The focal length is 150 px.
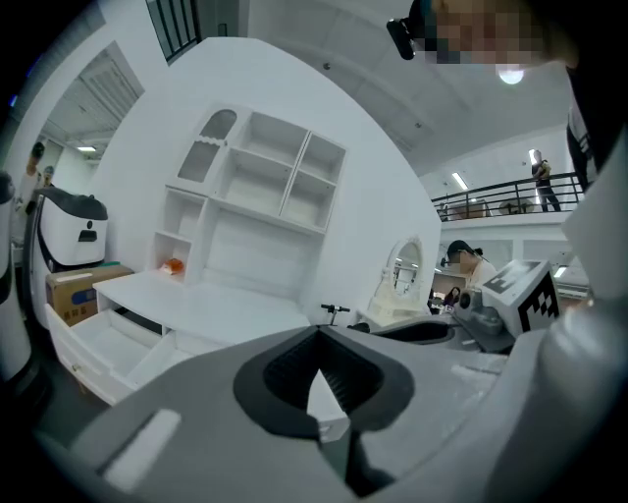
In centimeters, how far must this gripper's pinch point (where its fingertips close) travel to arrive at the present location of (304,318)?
73.5

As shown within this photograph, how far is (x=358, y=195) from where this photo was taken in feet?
3.856

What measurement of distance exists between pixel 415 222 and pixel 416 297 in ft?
2.662

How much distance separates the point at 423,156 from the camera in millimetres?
4077

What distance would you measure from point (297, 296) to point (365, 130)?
1.674 m

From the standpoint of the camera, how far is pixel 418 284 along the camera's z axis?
1395 mm

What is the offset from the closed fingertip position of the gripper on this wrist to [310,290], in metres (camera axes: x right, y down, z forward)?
(-0.037, 0.173, 0.750)

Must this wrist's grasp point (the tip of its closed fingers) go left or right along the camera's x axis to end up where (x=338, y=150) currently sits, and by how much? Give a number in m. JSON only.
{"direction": "right", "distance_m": 0.148}

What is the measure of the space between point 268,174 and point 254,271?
669 millimetres

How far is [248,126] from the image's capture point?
2.416ft

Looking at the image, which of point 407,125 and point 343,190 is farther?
point 407,125

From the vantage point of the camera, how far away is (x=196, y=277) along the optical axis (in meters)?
0.752

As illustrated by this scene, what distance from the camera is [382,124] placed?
3.473m

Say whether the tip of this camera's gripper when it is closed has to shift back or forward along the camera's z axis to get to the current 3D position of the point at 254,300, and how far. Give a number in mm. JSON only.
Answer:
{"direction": "forward", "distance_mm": 715}

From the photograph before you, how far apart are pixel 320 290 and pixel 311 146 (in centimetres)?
105.3

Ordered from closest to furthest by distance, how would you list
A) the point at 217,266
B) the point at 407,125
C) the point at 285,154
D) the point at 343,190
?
the point at 217,266
the point at 285,154
the point at 343,190
the point at 407,125

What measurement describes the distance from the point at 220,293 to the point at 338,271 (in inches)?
32.51

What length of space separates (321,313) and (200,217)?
3.380 ft

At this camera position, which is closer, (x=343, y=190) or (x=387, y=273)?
(x=343, y=190)

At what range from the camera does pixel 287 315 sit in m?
0.752

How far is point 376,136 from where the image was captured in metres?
1.242

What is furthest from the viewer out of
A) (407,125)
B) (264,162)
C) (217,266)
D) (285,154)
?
(407,125)

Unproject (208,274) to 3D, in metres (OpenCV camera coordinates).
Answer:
(-0.709, 0.149, 0.854)

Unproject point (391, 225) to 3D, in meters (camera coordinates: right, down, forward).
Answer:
(0.713, -0.252, 1.300)

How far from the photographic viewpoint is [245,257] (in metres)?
0.941

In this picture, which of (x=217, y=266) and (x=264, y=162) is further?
(x=217, y=266)

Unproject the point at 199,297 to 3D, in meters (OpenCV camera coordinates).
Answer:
(-0.565, 0.220, 0.600)
